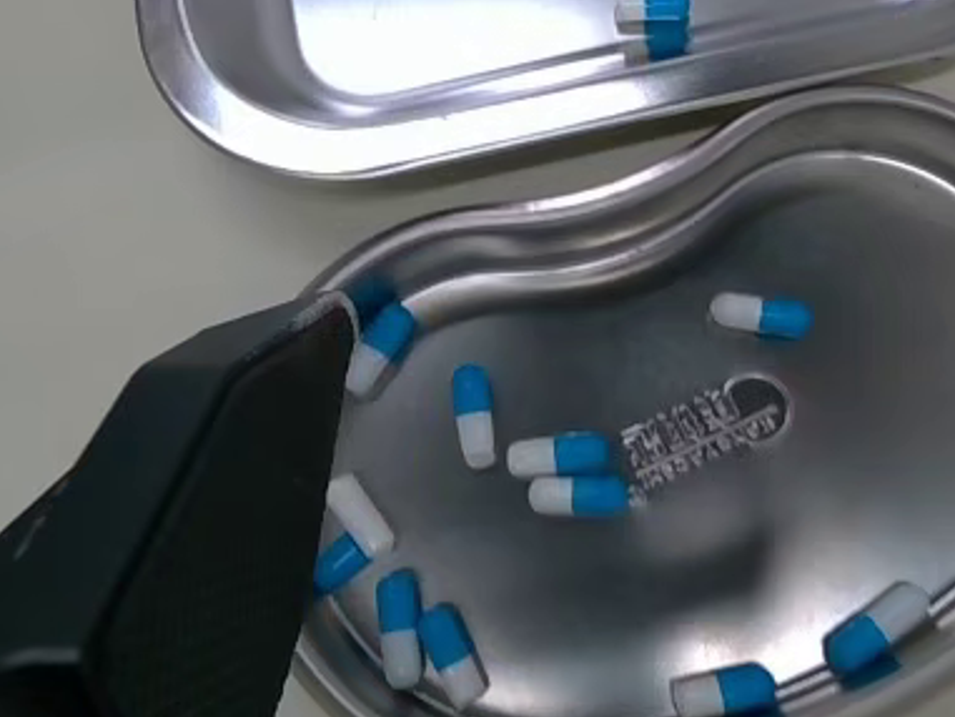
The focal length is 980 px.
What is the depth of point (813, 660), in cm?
19.0
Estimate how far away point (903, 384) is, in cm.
21.1
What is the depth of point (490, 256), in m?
0.207
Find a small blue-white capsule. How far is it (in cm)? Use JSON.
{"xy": [444, 635], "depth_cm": 18.8}
